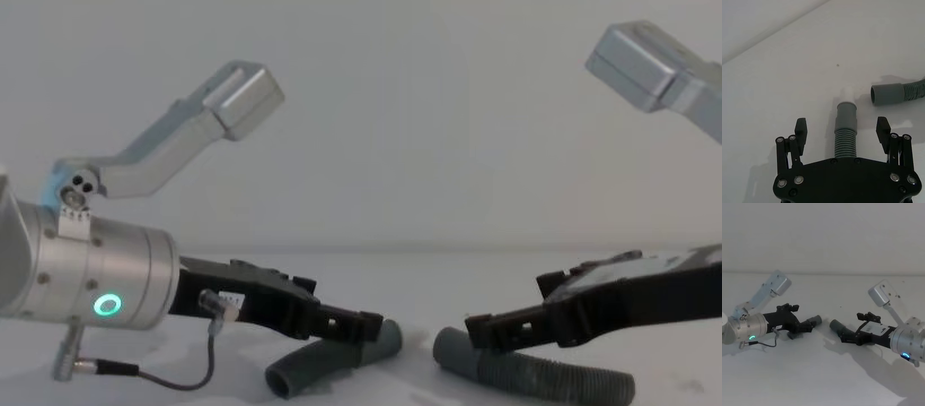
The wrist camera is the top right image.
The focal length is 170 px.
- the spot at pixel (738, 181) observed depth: 19.6 centimeters.
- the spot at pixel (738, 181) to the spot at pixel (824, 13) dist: 37.5 centimeters.
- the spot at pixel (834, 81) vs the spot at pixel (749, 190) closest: The spot at pixel (749, 190).
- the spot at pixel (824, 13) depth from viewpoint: 39.7 centimeters.
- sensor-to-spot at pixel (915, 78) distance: 26.5 centimeters.
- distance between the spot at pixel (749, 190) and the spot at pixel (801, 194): 14.1 centimeters.
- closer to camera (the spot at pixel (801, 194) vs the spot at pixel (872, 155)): The spot at pixel (801, 194).
